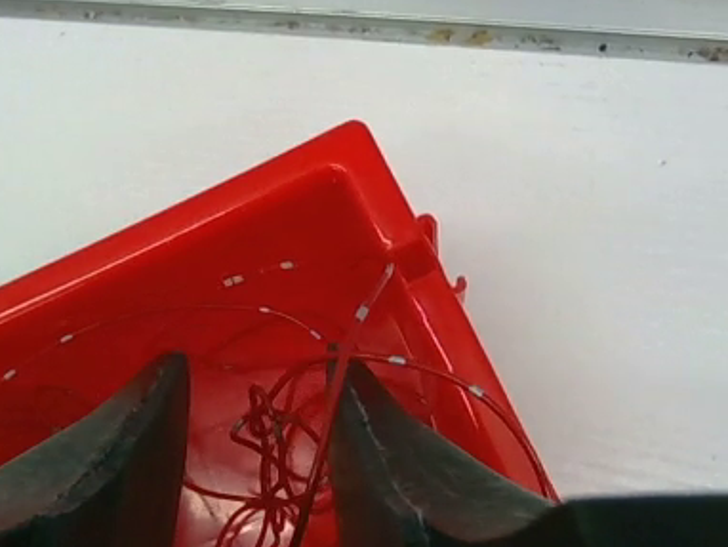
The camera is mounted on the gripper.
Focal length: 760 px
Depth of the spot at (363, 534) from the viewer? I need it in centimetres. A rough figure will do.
Estimated at 8 centimetres.
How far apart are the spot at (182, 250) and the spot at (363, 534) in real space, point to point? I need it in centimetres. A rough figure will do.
It's about 9 centimetres.
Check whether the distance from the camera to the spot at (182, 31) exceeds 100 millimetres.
yes
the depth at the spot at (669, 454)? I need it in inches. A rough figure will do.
Looks like 8 inches.
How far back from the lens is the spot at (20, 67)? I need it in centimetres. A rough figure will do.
The camera is 27 centimetres from the spot at (20, 67).
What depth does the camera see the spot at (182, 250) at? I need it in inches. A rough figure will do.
Roughly 6 inches from the viewpoint.
